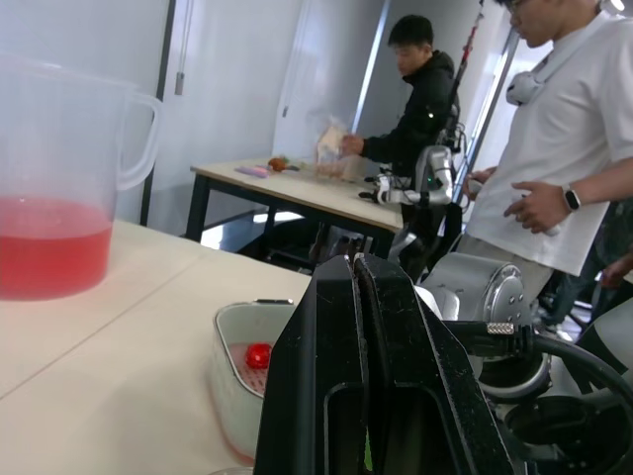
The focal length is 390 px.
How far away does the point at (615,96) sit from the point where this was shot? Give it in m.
0.84

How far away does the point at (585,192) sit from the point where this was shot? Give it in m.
0.83

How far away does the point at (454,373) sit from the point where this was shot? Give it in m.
0.06

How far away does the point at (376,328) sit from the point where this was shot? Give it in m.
0.07

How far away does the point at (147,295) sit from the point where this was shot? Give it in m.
0.54

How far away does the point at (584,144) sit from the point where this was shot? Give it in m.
0.91

